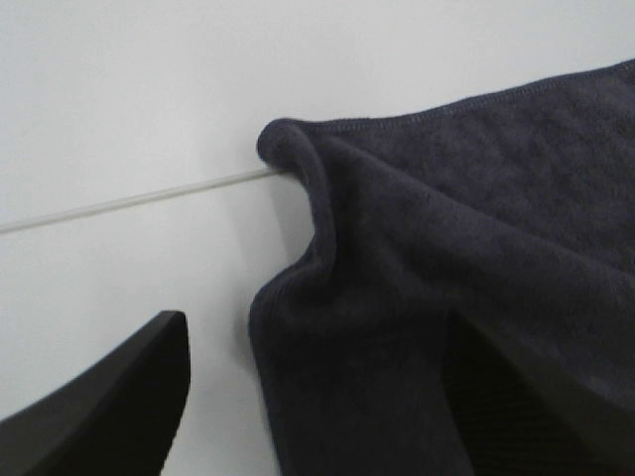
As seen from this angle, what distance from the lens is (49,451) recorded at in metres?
0.06

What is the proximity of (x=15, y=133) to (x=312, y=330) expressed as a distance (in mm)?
162

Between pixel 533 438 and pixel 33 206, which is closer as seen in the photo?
pixel 533 438

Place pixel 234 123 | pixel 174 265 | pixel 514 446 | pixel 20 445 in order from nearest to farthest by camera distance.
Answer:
pixel 20 445 → pixel 514 446 → pixel 174 265 → pixel 234 123

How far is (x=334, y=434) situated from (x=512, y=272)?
9.1cm

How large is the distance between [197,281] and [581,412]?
0.491 ft

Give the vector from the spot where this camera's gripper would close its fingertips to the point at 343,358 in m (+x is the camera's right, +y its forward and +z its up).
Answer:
(0.011, 0.062, -0.021)

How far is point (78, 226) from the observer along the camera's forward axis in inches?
8.10

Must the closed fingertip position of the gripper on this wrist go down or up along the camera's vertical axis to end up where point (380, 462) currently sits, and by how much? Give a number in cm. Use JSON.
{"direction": "down", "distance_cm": 5.4}

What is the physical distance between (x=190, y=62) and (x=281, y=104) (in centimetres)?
5.2

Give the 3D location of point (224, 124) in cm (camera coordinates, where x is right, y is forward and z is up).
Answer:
(-4.2, 22.7, 4.3)

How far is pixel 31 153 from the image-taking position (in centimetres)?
22.0

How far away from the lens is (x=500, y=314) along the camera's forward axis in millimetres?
190

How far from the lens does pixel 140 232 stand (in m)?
0.20

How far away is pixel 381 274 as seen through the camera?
192 mm

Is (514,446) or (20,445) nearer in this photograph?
(20,445)

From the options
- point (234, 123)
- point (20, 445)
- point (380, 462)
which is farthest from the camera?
point (234, 123)

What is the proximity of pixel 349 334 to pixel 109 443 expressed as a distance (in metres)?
0.12

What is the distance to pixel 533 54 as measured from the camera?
0.809 feet

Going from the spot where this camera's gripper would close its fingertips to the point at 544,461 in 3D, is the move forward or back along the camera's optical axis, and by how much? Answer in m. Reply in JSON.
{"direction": "back", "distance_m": 0.046}

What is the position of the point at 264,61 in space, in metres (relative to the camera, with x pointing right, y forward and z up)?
(-0.025, 0.243, 0.076)

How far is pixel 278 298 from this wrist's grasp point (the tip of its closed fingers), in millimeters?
67

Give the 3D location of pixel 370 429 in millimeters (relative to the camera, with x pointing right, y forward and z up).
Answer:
(19, 175, -76)

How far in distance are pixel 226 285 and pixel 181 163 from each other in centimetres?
6.1

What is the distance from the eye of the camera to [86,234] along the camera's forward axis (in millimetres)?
204

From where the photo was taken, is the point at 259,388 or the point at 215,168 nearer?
the point at 259,388

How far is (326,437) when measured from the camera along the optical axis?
6.83 inches
